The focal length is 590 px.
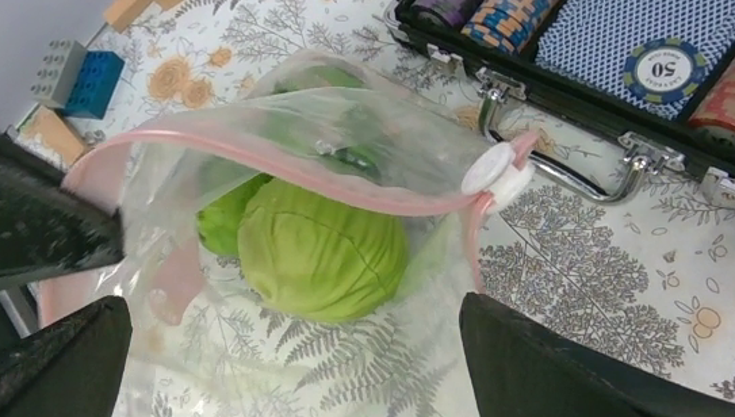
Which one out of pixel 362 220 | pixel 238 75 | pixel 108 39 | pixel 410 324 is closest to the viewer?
pixel 362 220

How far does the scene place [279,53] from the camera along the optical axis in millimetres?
492

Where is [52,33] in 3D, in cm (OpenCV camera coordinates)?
(-35.4, -19.8, 62.7)

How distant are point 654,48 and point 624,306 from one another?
0.489 ft

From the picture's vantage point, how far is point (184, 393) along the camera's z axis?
0.408 meters

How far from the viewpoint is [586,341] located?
1.123ft

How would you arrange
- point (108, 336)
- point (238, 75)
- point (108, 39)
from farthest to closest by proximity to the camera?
point (108, 39) > point (238, 75) > point (108, 336)

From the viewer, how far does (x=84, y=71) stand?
0.539 meters

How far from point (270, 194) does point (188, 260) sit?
143 mm

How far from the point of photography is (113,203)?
0.151m

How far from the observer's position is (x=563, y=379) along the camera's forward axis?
0.315 feet

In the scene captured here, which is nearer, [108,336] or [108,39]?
[108,336]

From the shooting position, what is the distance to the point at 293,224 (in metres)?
0.317

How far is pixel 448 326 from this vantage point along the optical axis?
0.368 meters

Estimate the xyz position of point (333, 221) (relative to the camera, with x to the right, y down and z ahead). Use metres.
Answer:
(-0.019, 0.007, 0.317)

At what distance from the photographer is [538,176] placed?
15.16 inches

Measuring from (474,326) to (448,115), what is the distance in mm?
293

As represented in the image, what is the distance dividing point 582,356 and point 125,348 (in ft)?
0.341

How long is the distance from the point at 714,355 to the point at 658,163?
0.342 feet

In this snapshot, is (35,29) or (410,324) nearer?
(410,324)

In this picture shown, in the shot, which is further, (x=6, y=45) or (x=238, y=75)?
(x=6, y=45)

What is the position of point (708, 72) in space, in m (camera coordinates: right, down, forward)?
(0.188, -0.075, 0.352)

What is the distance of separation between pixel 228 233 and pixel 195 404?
129 mm
